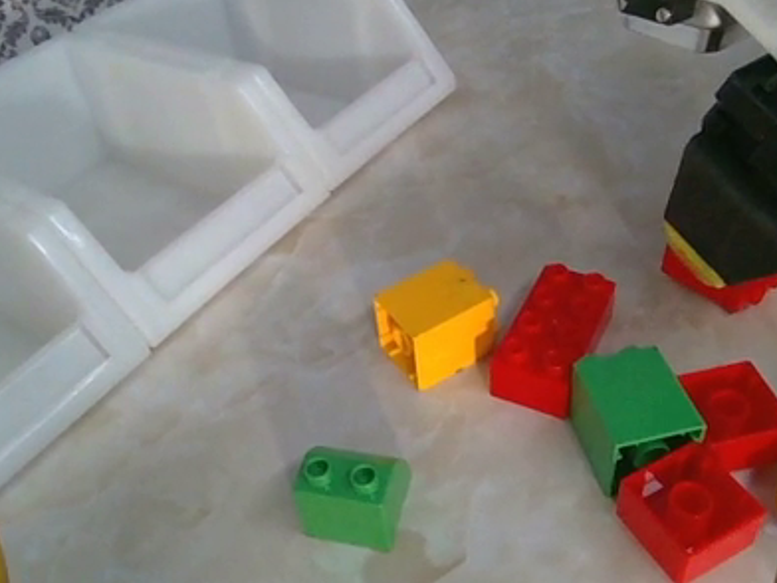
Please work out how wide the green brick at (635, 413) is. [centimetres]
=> 4.0 centimetres.
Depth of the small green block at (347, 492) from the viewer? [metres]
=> 0.253 metres.
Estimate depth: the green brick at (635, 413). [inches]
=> 10.3 inches.
